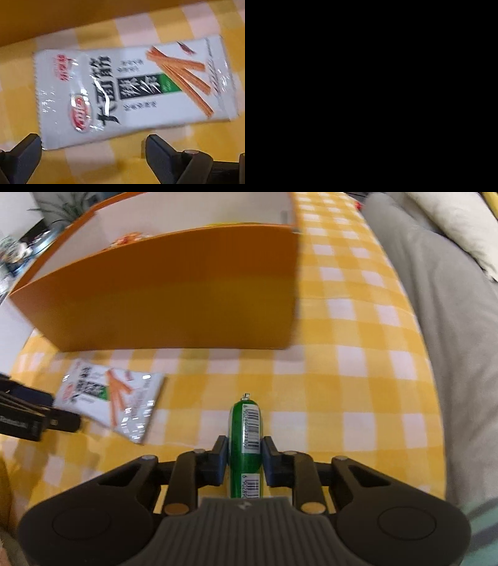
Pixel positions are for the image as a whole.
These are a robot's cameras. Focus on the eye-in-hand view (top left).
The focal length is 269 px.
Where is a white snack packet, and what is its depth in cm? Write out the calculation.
Position in the image: (134, 90)
Endpoints: (129, 47), (139, 129)
Size in pixels = √((139 − 129)² + (129 − 47)²) = 83 px
Physical size ≈ 5.3 cm
Distance = focal length × physical size ÷ size in pixels = 269 × 5.3 ÷ 83 = 17.2 cm
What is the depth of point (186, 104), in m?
0.167
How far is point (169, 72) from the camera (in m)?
0.171
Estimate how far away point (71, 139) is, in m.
0.158
